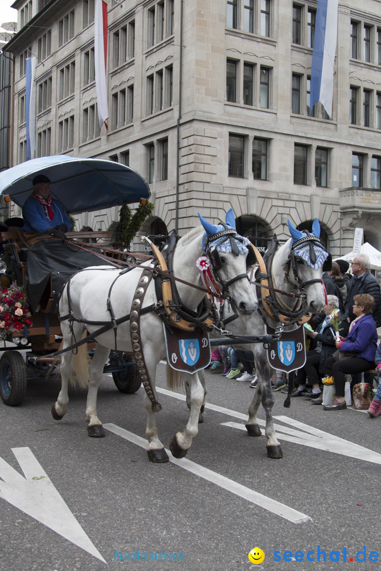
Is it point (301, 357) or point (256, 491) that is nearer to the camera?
point (256, 491)

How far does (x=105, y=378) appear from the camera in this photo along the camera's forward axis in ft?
28.8

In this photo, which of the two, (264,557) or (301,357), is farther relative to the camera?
(301,357)

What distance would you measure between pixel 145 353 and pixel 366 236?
995 inches

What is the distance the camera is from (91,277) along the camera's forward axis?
19.3 feet

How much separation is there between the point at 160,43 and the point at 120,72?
4.38 m

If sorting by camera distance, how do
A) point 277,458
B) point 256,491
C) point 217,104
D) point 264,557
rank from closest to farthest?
point 264,557, point 256,491, point 277,458, point 217,104

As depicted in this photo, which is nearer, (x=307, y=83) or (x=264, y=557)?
(x=264, y=557)

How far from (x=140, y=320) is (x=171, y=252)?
0.66m

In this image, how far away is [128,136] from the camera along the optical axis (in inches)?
1078

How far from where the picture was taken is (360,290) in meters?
8.02

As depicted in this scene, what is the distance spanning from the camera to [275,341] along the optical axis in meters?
5.07

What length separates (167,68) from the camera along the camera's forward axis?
24703mm

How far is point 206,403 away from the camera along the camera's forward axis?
7.09 meters

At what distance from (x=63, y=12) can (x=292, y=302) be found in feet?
117

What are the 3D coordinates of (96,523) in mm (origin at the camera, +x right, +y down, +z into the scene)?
(-612, 1555, 3477)

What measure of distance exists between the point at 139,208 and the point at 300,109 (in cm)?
1958

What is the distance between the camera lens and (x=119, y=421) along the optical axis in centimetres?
605

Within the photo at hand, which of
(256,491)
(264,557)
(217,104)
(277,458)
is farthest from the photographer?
(217,104)

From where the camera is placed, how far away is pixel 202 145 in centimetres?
2277

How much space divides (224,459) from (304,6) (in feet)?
85.1

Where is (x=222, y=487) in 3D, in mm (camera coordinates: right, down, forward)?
(246, 1559, 4094)

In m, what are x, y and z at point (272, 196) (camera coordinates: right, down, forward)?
(3.78, -4.09, 24.47)
